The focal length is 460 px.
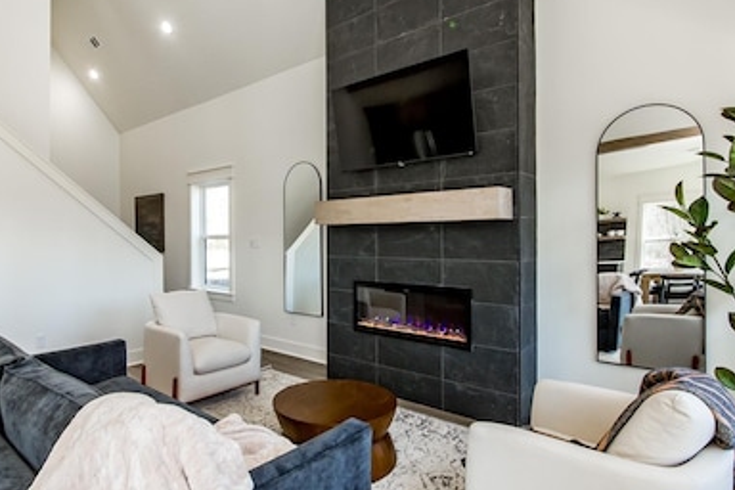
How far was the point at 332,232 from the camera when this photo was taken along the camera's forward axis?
4094 millimetres

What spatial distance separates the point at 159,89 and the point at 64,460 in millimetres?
6097

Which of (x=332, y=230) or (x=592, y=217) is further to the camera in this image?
(x=332, y=230)

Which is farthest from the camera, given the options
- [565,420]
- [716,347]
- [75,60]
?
[75,60]

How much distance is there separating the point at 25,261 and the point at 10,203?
507 millimetres

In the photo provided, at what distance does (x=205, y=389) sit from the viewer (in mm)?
3210

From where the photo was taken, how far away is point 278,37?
14.6ft

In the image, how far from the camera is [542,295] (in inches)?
134

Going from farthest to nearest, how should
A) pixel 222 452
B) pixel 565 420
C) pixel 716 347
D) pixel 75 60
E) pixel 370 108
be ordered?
1. pixel 75 60
2. pixel 370 108
3. pixel 716 347
4. pixel 565 420
5. pixel 222 452

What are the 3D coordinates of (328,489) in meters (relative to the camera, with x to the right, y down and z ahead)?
(-0.12, 0.70, 1.34)

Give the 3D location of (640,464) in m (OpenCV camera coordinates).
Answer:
(0.78, 0.63, 1.44)

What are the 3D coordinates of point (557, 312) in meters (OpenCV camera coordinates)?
(1.28, 0.46, 3.33)

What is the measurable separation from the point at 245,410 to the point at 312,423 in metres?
1.31

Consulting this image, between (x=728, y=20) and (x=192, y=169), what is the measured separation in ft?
18.2

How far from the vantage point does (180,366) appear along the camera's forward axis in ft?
10.1

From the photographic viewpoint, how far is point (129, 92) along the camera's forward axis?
6.41m

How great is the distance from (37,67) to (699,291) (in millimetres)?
5902

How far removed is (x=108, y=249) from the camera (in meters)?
4.24

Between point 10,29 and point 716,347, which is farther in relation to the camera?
point 10,29

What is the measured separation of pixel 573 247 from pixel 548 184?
467 millimetres

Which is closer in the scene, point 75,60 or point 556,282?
point 556,282

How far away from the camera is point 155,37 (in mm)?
5189

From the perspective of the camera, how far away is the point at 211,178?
582 centimetres
